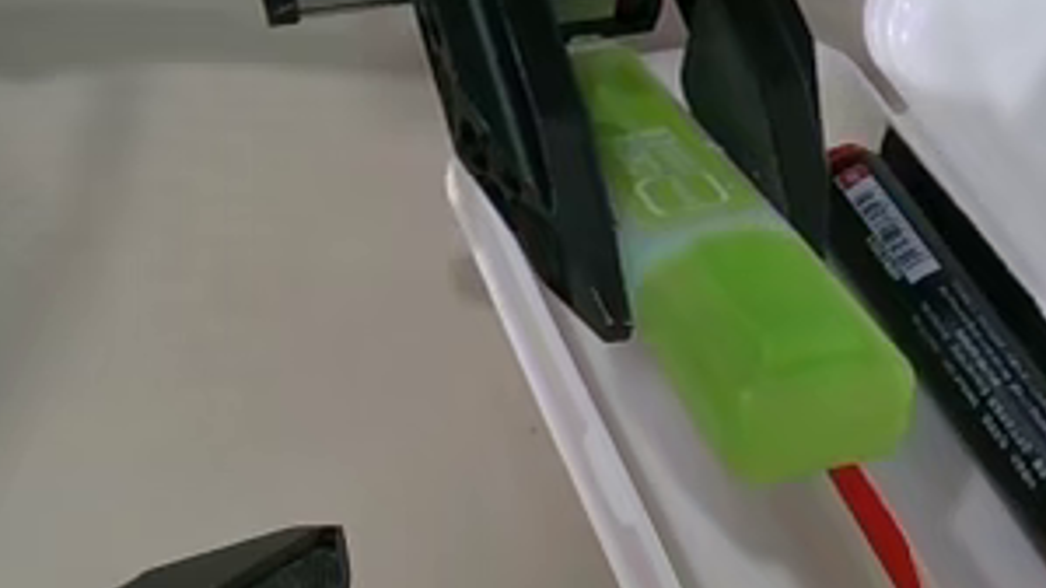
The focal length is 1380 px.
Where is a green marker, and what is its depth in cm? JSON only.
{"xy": [785, 369], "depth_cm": 18.2}
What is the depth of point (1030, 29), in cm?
26.3
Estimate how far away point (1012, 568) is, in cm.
23.7
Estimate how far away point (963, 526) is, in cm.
24.2
